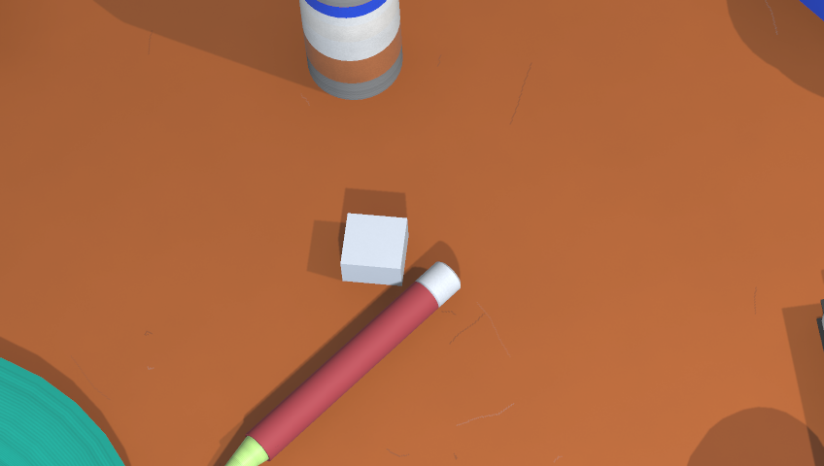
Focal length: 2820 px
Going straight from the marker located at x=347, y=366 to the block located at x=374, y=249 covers 0.06 meters.
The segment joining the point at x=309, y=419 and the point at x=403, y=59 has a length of 0.19 meters.
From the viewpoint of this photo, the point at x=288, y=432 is 1.21 meters away.
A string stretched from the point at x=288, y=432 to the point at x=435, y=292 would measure 0.09 meters.
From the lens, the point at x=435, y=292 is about 1.24 meters away.
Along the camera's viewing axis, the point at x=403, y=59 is 1.32 meters out.
